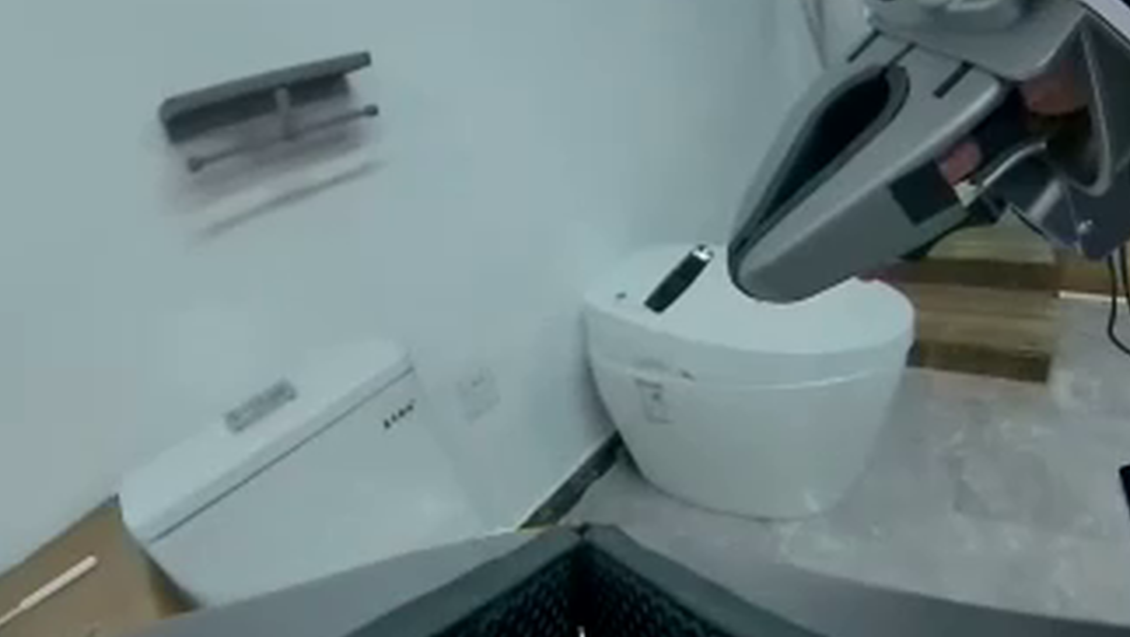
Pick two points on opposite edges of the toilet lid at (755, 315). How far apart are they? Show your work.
True span ≈ 62.9 cm
Edge pixels: (588, 305), (909, 326)
Span in pixels = √((909 - 588)² + (326 - 305)²) = 322 px
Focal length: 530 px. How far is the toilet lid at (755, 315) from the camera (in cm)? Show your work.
Distance from the camera = focal length · true span / span in pixels = 530 · 62.9 / 322 = 103.5 cm
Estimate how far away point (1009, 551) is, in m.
0.801
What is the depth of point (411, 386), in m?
0.624
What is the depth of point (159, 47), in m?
0.577
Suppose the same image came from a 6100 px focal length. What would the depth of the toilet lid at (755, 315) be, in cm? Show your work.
Distance from the camera = focal length · true span / span in pixels = 6100 · 62.9 / 322 = 1191.6 cm
